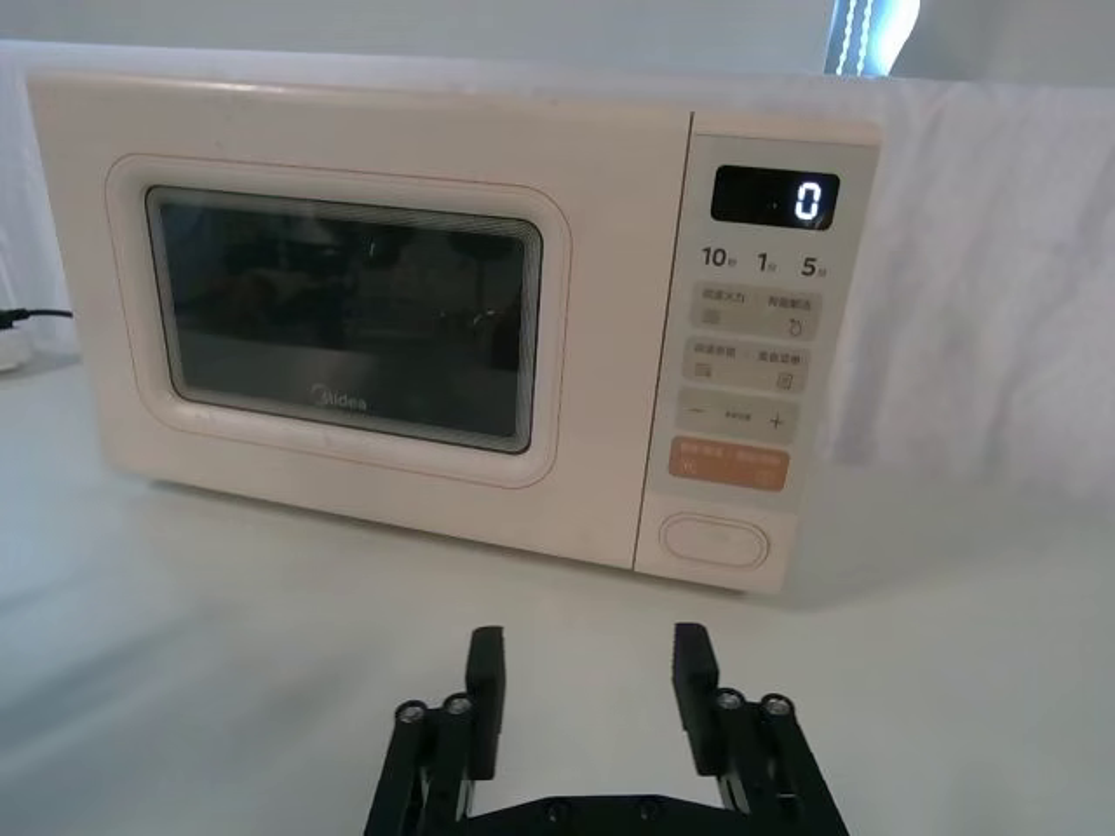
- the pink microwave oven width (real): 237 millimeters
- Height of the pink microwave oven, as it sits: 245 millimeters
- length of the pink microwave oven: 426 millimeters
